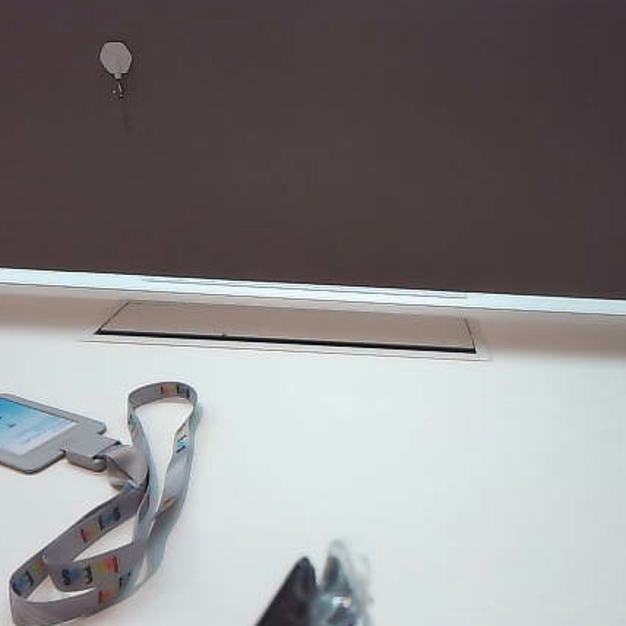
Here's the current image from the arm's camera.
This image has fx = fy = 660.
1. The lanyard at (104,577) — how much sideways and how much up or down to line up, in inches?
left: 5.2, then down: 8.0
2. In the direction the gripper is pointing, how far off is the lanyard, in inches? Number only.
5.8
